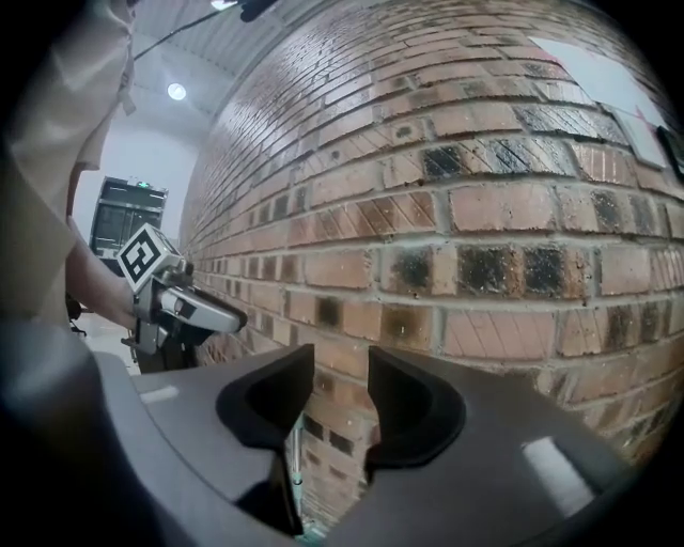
1. Does the camera see the spot at pixel (336, 300) from a shorter distance than the spot at pixel (382, 277)? Write 1 for yes and 0 for no.
0
2. Answer this for the image: the spot at pixel (382, 353) closer to the camera than the spot at pixel (339, 335)? Write 1 for yes and 0 for no.
1
3. Looking at this photo, what's the depth of the spot at pixel (317, 253)?
Maybe 237 mm.
4. For this image, determine the depth of the spot at pixel (482, 298).
About 124 mm from the camera.
5. Would the spot at pixel (346, 344) be more than 120 mm from the camera in this shot? Write 1 for yes and 0 for no.
1
6. how far away is the spot at pixel (336, 300) from the spot at pixel (317, 253)
About 75 mm, straight-line.
